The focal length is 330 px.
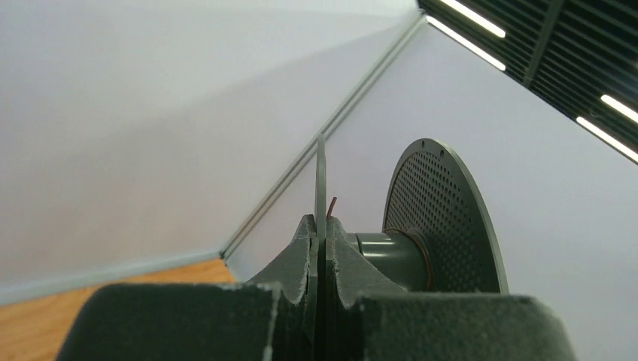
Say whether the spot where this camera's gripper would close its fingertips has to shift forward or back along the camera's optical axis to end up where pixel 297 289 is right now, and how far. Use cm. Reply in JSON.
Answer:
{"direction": "back", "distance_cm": 7.9}

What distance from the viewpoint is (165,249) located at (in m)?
0.846

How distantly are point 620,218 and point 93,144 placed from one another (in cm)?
103.5

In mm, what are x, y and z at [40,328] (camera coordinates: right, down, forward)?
(-504, 256, 570)

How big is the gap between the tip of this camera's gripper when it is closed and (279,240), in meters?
0.907

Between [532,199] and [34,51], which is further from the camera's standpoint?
[532,199]

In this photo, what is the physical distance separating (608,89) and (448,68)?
3.058 m

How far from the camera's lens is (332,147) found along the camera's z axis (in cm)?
97.4

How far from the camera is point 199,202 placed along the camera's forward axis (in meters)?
0.806

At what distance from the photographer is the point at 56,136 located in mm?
453

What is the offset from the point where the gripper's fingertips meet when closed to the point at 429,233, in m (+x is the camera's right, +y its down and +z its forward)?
(0.054, 0.008, 0.014)

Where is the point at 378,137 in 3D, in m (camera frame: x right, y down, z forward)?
(0.152, -0.131, 0.920)

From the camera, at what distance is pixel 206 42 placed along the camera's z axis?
51.6cm

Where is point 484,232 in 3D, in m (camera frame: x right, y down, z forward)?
(0.061, 0.019, 0.125)

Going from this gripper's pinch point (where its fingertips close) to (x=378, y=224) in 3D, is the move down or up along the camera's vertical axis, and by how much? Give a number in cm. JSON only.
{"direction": "down", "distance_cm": 9.6}

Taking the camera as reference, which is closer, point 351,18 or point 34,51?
point 34,51

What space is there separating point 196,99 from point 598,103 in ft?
12.889

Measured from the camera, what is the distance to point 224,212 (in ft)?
3.023

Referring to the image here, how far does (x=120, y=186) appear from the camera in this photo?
0.596 m

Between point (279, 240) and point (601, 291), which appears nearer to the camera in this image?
point (601, 291)

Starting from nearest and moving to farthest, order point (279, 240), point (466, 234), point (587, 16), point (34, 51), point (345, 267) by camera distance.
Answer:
point (345, 267) → point (466, 234) → point (34, 51) → point (279, 240) → point (587, 16)

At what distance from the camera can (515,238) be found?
2.556ft

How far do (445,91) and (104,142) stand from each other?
77.2 cm

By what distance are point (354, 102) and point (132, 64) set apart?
23.76 inches

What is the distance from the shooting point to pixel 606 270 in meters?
0.710

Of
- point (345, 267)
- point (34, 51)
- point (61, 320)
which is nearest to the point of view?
point (345, 267)

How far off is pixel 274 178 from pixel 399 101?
1.398 ft
